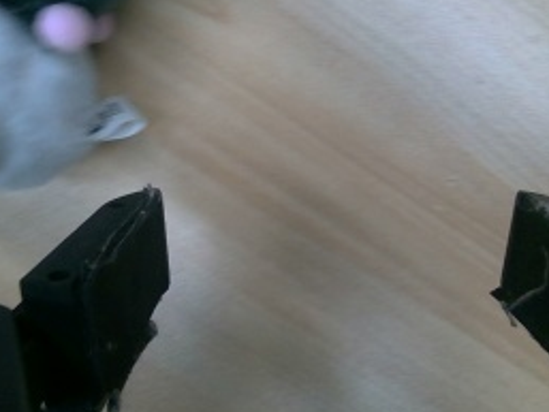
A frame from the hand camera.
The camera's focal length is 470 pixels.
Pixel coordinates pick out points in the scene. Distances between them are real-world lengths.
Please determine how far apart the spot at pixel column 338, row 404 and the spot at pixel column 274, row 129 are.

approximately 93 millimeters

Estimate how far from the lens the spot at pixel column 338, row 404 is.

approximately 155 millimeters

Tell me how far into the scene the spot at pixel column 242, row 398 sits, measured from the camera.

approximately 154 millimeters

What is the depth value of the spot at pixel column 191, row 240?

approximately 146 millimeters

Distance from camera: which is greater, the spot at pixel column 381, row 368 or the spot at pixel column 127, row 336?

the spot at pixel column 381, row 368

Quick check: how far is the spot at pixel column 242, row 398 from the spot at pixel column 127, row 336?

approximately 87 millimeters

